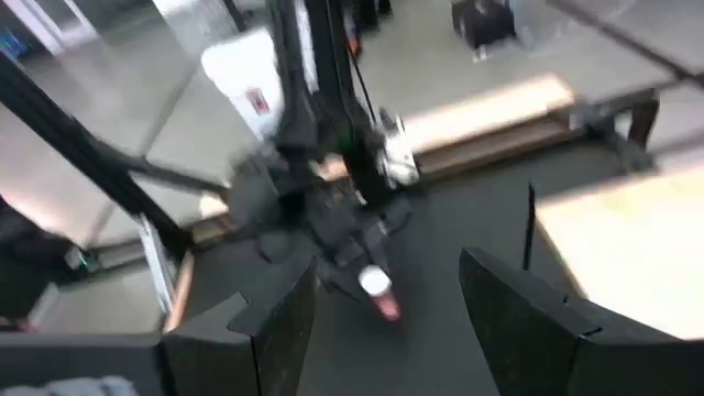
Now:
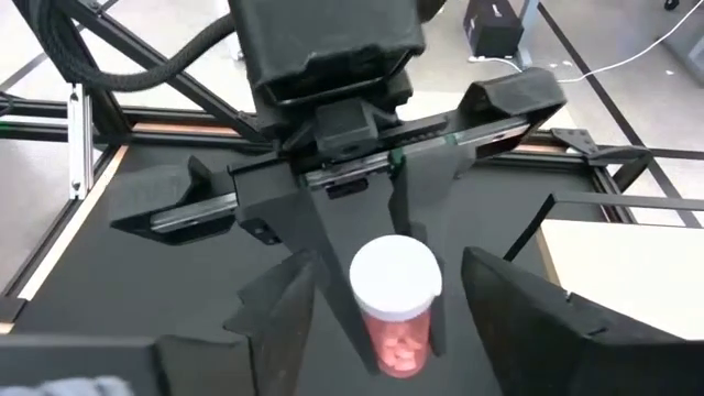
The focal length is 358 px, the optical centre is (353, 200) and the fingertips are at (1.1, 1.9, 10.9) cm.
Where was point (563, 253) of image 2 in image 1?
[567, 239]
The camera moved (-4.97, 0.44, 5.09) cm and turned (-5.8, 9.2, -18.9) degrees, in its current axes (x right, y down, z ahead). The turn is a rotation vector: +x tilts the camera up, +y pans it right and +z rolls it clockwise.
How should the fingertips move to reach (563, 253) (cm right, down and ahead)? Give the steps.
Match in image 1: (567, 239)
Lens distortion: small
Without the rotation = (567, 239) rotated by (5.8, -9.2, 18.9) degrees = (478, 254)
Disparity in x = 478 - 563 = -85 px
Pixels from centre = 478 - 353 = 125 px
Depth = (focal length * move right - pixels from centre * move ahead) / disparity = (358 * (-4.97) - 125 * 5.09) / (-85) = (-1779.26 - 636.25) / (-85) = -2415.51 / (-85) = 28.4 cm
Right of the camera ≈ 16.8 cm
Down from the camera ≈ 4.2 cm
From the fingertips = (right, down, depth) - fingertips = (16.8, 4.2, 28.4) - (1.1, 1.9, 10.9) = (15.7, 2.3, 17.5) cm
Between the fingers? no
